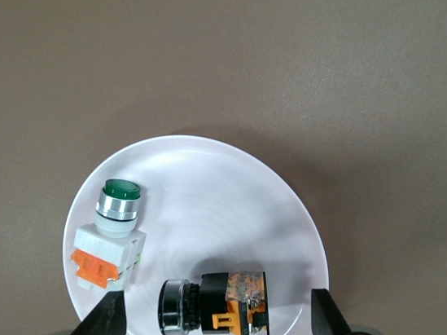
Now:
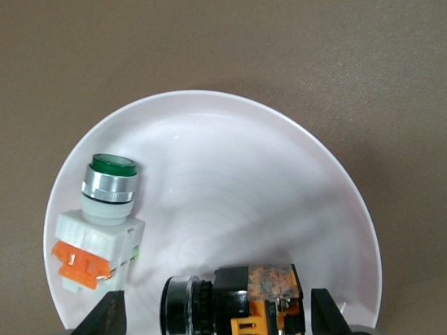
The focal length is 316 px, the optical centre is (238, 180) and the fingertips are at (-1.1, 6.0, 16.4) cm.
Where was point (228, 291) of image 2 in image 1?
[211, 293]
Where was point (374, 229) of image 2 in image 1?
[323, 248]
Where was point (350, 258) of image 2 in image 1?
[306, 269]
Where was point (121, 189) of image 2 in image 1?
[128, 210]
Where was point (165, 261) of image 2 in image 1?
[162, 265]
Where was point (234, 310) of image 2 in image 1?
[215, 308]
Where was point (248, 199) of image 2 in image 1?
[230, 219]
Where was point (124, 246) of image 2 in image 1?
[130, 254]
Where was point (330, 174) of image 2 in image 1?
[292, 204]
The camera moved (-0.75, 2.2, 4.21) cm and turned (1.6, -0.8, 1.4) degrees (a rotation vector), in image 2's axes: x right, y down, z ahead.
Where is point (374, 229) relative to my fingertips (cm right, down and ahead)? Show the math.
In image 1: (323, 248)
Lens distortion: small
Without the rotation = (323, 248) rotated by (-1.6, 0.8, -1.4) degrees = (330, 255)
Shift in x = 330 - 374 = -44 px
Pixels from centre = 330 - 238 = 92 px
Depth = (focal length * move right - pixels from centre * move ahead) / shift = (316 * (-0.75) - 92 * 4.21) / (-44) = (-237 - 387.32) / (-44) = -624.32 / (-44) = 14.2 cm
Right of the camera = (x - centre x) * depth / focal length = (374 - 238) * 14.2 / 316 = 6.1 cm
Down from the camera = (y - centre y) * depth / focal length = (229 - 180) * 14.2 / 316 = 2.2 cm
Offset = (right, down, depth) - fingertips = (6.1, 2.2, 14.2) - (-1.1, 6.0, 16.4) = (7.2, -3.8, -2.2) cm
Is that point where the fingertips would close? no
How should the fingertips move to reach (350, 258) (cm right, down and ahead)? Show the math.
In image 1: (306, 269)
Lens distortion: small
Without the rotation = (306, 269) rotated by (-1.6, 0.8, -1.4) degrees = (314, 277)
Shift in x = 314 - 350 = -36 px
Pixels from centre = 314 - 238 = 76 px
Depth = (focal length * move right - pixels from centre * move ahead) / shift = (316 * (-0.75) - 76 * 4.21) / (-36) = (-237 - 319.96) / (-36) = -556.96 / (-36) = 15.5 cm
Right of the camera = (x - centre x) * depth / focal length = (350 - 238) * 15.5 / 316 = 5.5 cm
Down from the camera = (y - centre y) * depth / focal length = (258 - 180) * 15.5 / 316 = 3.8 cm
Offset = (right, down, depth) - fingertips = (5.5, 3.8, 15.5) - (-1.1, 6.0, 16.4) = (6.6, -2.2, -0.9) cm
Is that point where the fingertips would close? no
